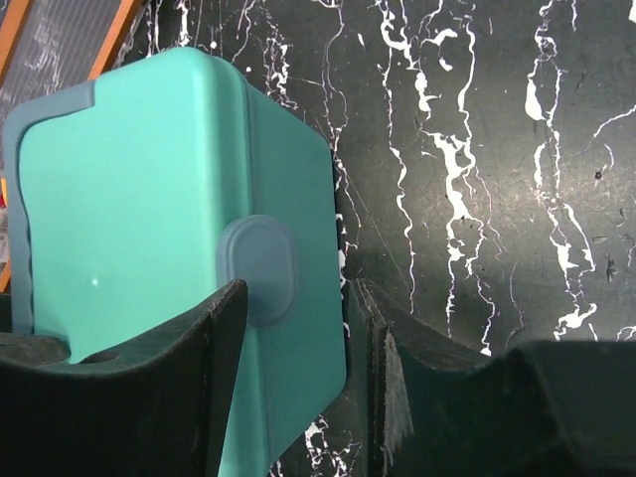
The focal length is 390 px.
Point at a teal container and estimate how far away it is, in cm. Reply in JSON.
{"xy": [164, 183], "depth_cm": 17.3}
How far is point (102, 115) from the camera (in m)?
0.188
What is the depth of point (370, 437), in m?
0.100
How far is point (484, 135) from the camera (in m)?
0.261
